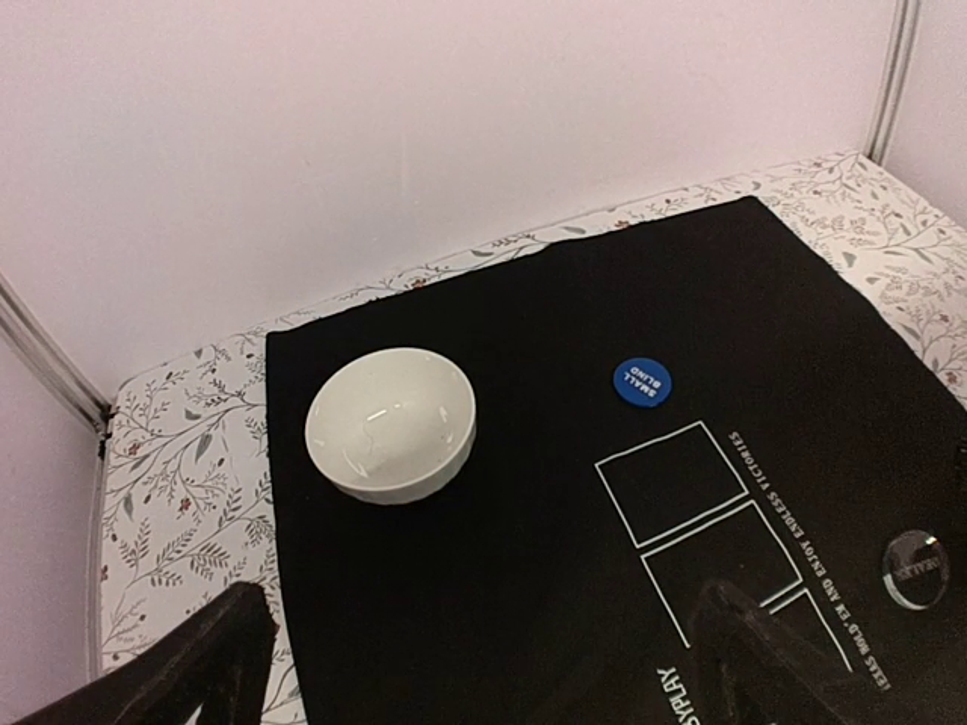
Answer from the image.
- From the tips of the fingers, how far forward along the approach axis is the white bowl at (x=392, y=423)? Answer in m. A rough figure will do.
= 0.26
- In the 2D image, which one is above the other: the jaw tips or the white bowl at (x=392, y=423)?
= the white bowl at (x=392, y=423)
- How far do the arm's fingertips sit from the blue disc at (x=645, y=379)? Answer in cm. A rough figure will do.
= 34
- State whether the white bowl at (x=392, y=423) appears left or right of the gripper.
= left
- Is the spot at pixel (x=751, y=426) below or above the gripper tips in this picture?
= above
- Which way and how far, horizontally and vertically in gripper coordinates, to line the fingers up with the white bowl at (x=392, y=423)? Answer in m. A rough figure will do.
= 0.07 to the left, 0.12 down
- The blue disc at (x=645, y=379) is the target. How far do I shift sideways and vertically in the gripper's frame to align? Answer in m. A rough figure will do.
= 0.14 to the right, 0.10 down
